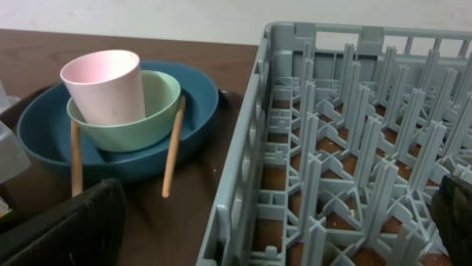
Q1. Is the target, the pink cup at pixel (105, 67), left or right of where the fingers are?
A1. Left

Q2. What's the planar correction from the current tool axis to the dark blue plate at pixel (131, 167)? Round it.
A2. 13 cm left, 11 cm down

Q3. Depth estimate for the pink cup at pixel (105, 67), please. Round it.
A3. 35 cm

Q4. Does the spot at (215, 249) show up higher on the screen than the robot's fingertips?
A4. No

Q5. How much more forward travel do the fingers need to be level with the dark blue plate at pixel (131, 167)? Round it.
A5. 15 cm

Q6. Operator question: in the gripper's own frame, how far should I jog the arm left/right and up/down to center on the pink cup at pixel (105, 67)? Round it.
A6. 19 cm left, 5 cm down

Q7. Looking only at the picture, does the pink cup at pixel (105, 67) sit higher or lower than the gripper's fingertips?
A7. Higher

